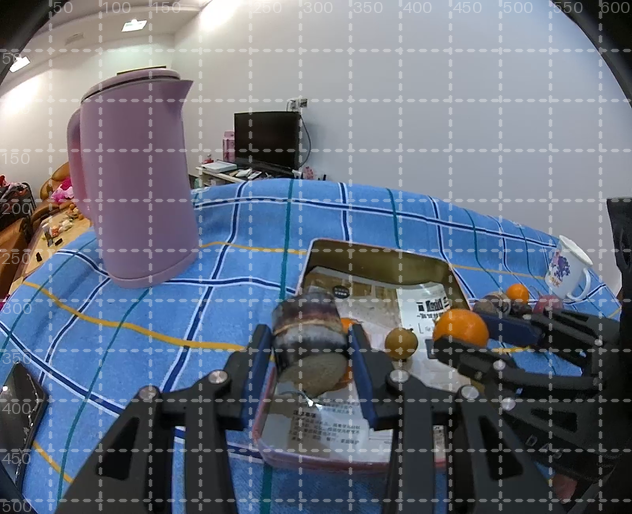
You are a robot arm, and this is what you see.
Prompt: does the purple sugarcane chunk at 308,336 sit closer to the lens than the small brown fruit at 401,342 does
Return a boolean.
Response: True

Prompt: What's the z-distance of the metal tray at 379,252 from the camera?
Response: Roughly 24.2 cm.

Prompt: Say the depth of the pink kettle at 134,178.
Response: Roughly 17.3 cm.

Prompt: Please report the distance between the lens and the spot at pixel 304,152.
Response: Roughly 165.7 cm.

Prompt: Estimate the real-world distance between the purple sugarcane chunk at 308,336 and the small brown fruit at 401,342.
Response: Roughly 9.9 cm.

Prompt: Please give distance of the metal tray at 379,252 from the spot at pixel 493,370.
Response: Roughly 17.2 cm.

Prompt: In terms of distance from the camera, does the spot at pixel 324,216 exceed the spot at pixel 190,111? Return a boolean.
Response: False

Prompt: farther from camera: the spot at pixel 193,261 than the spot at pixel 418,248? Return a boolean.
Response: False

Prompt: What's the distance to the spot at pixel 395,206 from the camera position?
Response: Roughly 34.6 cm.

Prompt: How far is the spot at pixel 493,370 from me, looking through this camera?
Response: Roughly 8.4 cm.

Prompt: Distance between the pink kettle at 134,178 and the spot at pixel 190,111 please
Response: Roughly 339.3 cm.

